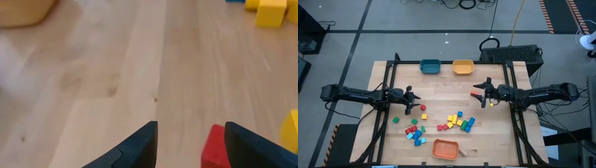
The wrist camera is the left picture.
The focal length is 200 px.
- how do i move the hand so it points straight at the red cube near (216, 153), left/right and up/down
Reply in plain English.
- Aiming the tool tip at the red cube near (216, 153) without moving forward requires 21 millimetres right and 29 millimetres down.
- Approach-axis distance from fingertips to the red cube near (216, 153), please. Reply in plain English.
- The approach depth from the fingertips to the red cube near (216, 153) is about 24 millimetres.
